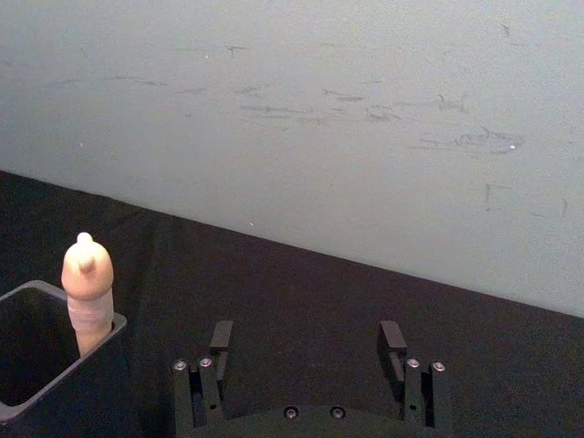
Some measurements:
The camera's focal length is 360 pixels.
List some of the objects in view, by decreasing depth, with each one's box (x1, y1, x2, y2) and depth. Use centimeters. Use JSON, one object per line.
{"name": "black plastic bin", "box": [0, 281, 142, 438], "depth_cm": 14.7}
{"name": "beige rubber toy", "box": [61, 233, 114, 356], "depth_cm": 12.6}

